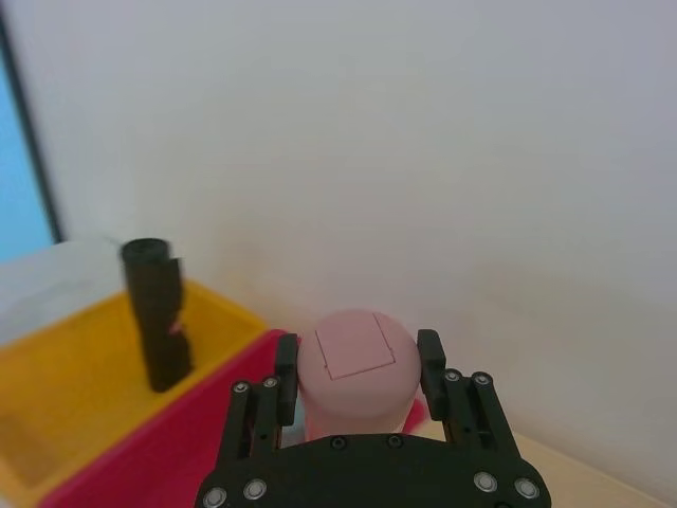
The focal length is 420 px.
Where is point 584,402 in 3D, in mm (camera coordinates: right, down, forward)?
(173, 103, 286)

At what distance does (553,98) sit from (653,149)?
0.06m

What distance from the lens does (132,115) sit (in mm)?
460

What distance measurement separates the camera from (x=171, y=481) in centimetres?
28.0

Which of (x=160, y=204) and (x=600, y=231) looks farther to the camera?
(x=160, y=204)

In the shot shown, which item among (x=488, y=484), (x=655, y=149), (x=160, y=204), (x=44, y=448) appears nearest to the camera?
(x=488, y=484)

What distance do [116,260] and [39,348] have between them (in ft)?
0.70

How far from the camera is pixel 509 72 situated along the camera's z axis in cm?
23.3

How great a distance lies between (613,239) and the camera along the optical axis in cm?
23.5

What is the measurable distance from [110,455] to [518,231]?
0.957 feet

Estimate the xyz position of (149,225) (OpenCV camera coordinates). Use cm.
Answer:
(-23.8, -3.7, 53.4)

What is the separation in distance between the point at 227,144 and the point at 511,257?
0.888 ft

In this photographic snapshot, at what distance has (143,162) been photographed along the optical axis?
0.48 meters

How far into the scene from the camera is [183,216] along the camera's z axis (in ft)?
1.58

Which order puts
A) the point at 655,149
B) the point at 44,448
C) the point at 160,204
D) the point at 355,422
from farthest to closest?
the point at 160,204 > the point at 44,448 > the point at 655,149 > the point at 355,422

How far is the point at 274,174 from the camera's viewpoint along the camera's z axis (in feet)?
1.24

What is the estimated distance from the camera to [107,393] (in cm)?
37.3

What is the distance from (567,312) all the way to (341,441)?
8.54 inches

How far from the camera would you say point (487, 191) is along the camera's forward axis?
27.1 cm

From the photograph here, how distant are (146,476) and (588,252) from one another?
31.0 cm

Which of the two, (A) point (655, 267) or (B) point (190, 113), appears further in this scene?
(B) point (190, 113)

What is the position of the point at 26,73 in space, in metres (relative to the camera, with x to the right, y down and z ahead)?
(-0.384, -0.225, 0.515)

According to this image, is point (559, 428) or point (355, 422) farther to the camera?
point (559, 428)
